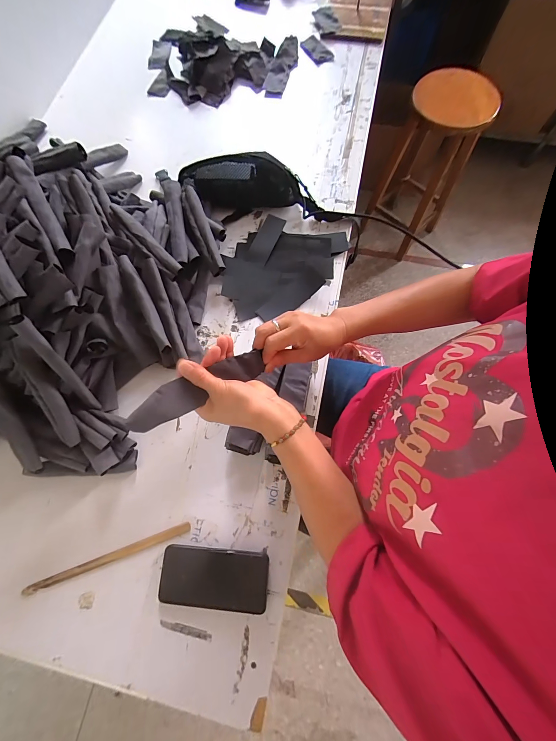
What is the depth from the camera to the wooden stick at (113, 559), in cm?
47.3
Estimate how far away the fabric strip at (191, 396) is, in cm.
36.4
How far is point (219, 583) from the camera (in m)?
0.447
